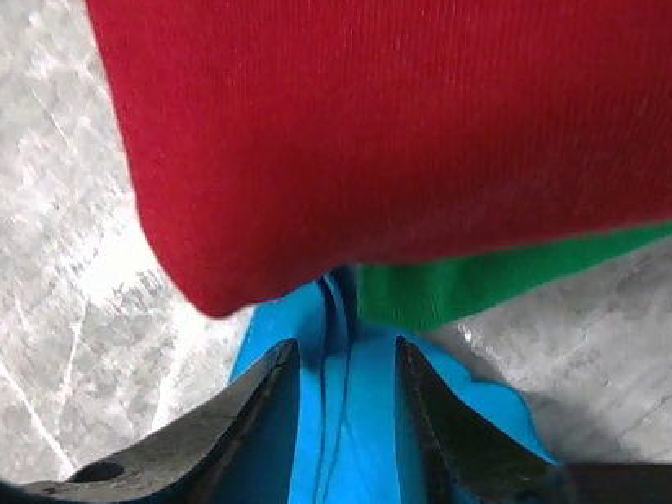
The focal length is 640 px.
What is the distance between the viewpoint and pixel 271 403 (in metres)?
0.116

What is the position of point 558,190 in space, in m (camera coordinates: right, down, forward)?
(0.024, -0.007, 0.069)

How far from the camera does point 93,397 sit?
190mm

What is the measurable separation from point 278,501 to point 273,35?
9.0 cm

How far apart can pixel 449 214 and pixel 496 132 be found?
0.041 ft

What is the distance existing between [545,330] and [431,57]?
0.107 metres

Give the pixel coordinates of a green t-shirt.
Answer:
[517, 279]

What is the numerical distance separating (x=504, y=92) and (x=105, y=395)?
0.162 metres

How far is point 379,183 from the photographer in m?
0.073

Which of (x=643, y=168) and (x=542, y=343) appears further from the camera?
(x=542, y=343)

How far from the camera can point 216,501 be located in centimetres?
7.7

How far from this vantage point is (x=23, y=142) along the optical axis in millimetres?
168

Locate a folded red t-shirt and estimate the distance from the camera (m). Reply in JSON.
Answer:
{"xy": [485, 56], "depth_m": 0.063}

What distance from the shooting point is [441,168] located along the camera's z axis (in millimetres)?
70

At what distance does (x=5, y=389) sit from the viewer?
0.196 meters

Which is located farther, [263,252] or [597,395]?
[597,395]

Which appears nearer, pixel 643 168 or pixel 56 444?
pixel 643 168

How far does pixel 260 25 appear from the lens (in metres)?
0.070

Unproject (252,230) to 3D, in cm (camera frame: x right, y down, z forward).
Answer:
(-1.0, -0.3, 8.1)
